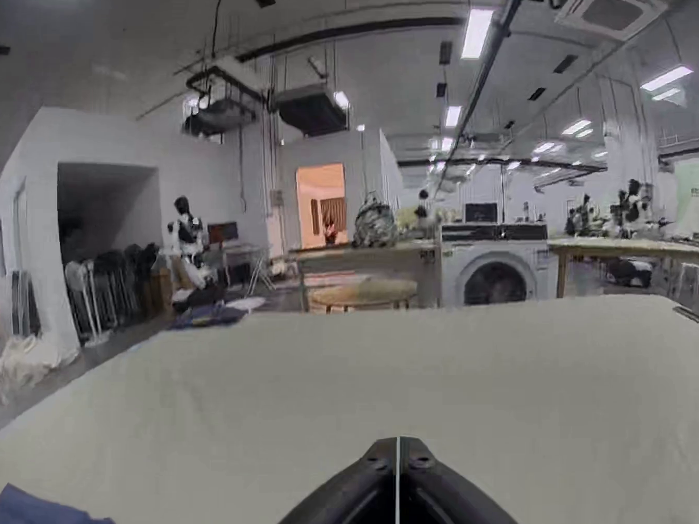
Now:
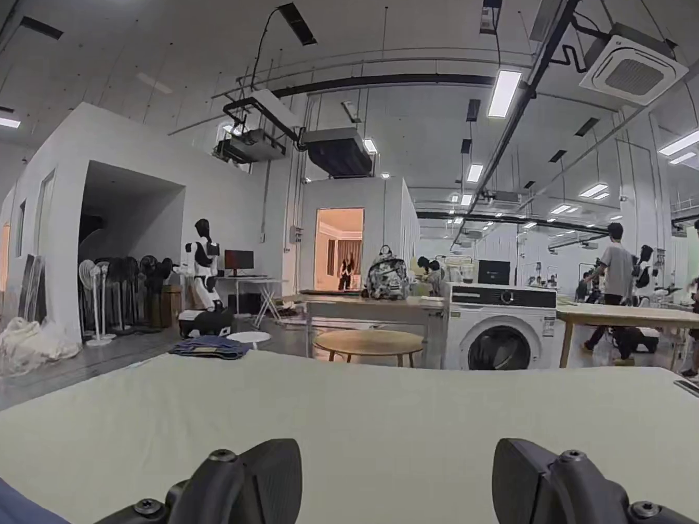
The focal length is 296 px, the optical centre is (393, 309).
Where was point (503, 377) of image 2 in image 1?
[503, 311]
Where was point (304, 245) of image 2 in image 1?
[287, 207]
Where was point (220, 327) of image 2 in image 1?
[213, 301]
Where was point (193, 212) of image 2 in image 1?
[170, 192]
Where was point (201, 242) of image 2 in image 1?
[182, 220]
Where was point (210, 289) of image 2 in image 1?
[198, 265]
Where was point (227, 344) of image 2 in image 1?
[223, 311]
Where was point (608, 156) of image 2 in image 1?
[589, 92]
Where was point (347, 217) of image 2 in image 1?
[327, 174]
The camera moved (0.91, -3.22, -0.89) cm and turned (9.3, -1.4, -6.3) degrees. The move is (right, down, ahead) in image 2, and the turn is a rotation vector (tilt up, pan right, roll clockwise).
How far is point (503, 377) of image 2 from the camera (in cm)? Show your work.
Match in image 1: (503, 311)
Lens distortion: too large to triangulate
Estimated depth ≈ 92.8 cm
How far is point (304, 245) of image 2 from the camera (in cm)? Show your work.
Match in image 1: (287, 207)
Lens distortion: too large to triangulate
Estimated depth ≈ 666.9 cm
